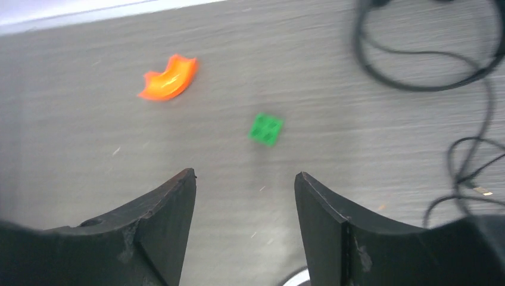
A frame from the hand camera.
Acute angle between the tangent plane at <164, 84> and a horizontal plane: 8 deg
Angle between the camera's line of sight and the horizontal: 77 deg
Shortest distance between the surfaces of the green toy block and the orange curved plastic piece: 10cm
